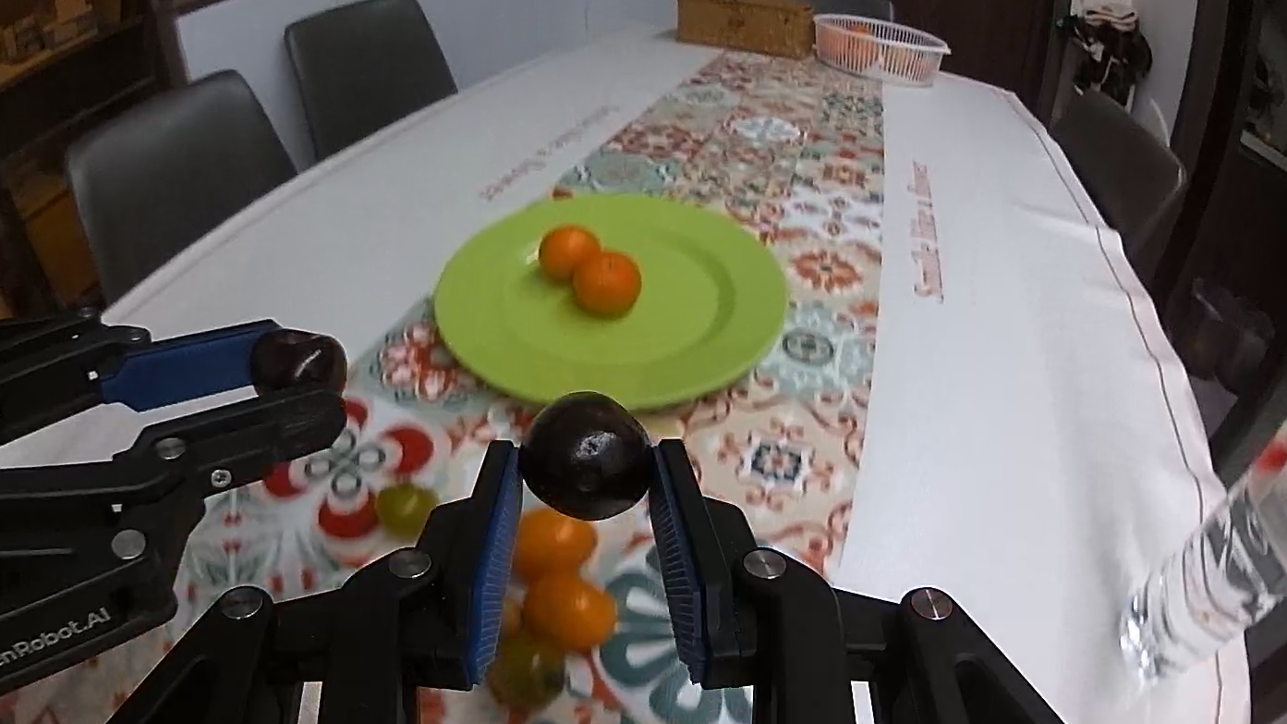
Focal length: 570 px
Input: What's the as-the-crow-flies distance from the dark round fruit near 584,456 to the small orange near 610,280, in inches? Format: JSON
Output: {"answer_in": 8.9}
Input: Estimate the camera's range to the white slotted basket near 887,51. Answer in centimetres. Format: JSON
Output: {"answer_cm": 77.9}
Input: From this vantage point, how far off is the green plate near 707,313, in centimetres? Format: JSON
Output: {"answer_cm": 34.4}
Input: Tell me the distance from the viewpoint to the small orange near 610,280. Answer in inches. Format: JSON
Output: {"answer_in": 13.0}
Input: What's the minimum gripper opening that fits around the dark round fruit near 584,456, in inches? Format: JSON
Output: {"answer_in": 1.1}
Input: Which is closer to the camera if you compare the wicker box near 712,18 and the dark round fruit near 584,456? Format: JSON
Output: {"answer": "dark round fruit"}
